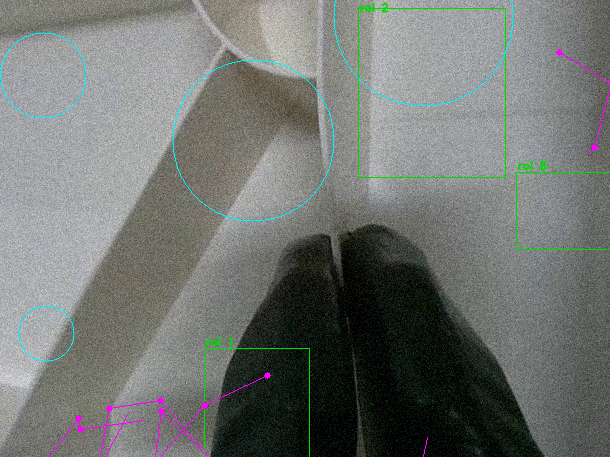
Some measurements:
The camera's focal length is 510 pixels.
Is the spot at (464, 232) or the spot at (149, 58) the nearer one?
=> The spot at (464, 232) is in front.
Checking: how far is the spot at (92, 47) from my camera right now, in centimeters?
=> Its depth is about 15.6 centimeters.
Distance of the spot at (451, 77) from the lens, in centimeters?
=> Looks like 11.7 centimeters.
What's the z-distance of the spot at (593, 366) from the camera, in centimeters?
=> It's 10.2 centimeters away.
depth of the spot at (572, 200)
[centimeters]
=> About 10.6 centimeters from the camera.
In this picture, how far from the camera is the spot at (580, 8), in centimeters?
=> About 11.0 centimeters.
